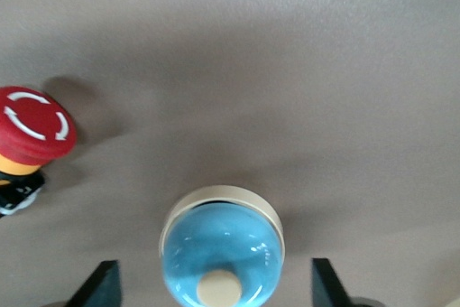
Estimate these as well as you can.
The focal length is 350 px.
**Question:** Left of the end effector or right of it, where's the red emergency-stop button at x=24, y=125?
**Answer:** Left.

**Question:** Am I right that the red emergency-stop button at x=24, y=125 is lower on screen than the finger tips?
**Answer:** No.

